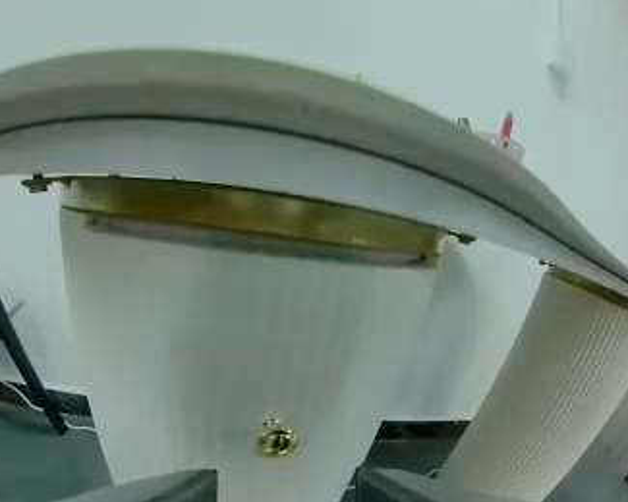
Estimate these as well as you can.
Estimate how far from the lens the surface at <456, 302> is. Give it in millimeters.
Depth: 865 millimeters.
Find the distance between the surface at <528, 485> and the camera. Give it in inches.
18.2 inches, roughly.
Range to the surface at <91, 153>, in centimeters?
7.3 centimeters from the camera.
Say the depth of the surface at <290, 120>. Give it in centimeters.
The camera is 7.4 centimeters from the surface at <290, 120>.
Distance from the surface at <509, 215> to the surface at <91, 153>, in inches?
Straight line: 6.4 inches.
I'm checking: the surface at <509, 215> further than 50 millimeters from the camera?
Yes.
